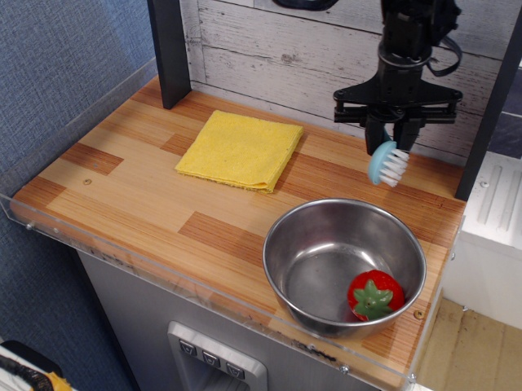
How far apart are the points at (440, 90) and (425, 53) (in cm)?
5.1
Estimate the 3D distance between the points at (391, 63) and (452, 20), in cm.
5.1
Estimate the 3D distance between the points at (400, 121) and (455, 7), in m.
0.109
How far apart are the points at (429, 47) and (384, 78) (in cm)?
4.1
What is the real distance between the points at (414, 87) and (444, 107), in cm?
5.0
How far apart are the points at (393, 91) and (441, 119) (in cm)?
5.9
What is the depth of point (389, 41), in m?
0.369
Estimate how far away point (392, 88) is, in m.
0.396
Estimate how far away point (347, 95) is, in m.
0.418
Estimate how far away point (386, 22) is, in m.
0.373
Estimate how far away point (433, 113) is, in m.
0.423
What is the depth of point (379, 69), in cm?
41.7
